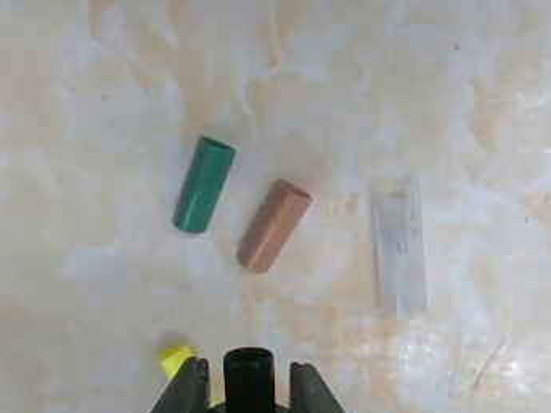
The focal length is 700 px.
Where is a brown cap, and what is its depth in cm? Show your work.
Position in the image: (286, 201)
Endpoints: (246, 269), (296, 186)
Apparent size = √((296 - 246)² + (269 - 186)²) = 97 px
Actual size ≈ 3.2 cm
Distance from the camera = focal length · actual size / apparent size = 700 · 3.2 / 97 = 23.1 cm
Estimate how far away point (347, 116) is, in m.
0.22
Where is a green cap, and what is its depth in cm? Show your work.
Position in the image: (211, 161)
Endpoints: (187, 232), (218, 142)
Apparent size = √((218 - 187)² + (232 - 142)²) = 95 px
Actual size ≈ 3.1 cm
Distance from the camera = focal length · actual size / apparent size = 700 · 3.1 / 95 = 22.8 cm
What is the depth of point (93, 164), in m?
0.24
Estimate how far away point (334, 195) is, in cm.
22.6
